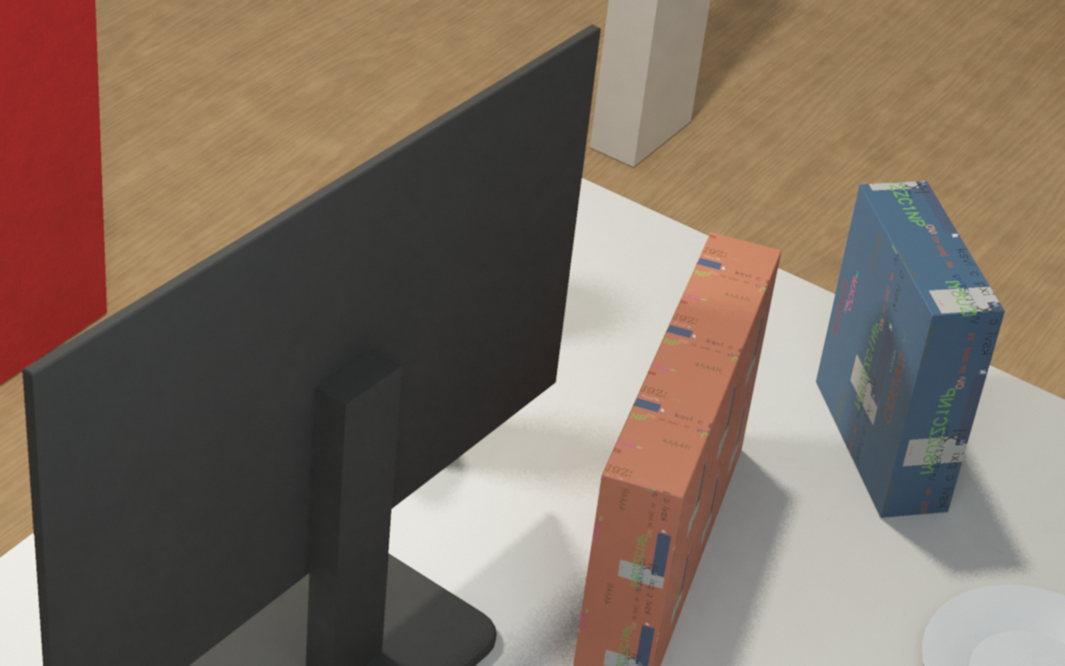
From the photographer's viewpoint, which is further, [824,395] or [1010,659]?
[824,395]

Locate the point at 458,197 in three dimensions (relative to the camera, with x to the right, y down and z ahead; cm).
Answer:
(-4.8, -8.9, 145.3)

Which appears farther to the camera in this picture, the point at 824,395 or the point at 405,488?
the point at 824,395

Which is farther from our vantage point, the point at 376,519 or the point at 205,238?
the point at 205,238

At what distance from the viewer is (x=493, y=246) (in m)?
1.52

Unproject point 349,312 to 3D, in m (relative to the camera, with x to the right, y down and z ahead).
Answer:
(-0.117, -0.013, 1.405)

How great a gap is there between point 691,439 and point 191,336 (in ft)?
1.30

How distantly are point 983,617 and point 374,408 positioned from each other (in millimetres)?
541

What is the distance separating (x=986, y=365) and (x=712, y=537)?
25.2cm

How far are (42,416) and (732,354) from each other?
0.57 metres

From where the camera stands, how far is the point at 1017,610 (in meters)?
1.70

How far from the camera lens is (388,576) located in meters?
1.67

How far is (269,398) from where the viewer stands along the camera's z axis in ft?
4.51

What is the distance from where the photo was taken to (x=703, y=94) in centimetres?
363.0

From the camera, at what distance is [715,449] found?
1.60 meters

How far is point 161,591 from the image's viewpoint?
137.4cm

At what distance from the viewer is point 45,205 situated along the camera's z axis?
111.24 inches

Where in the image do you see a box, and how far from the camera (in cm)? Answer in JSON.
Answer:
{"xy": [907, 347], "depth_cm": 170.2}
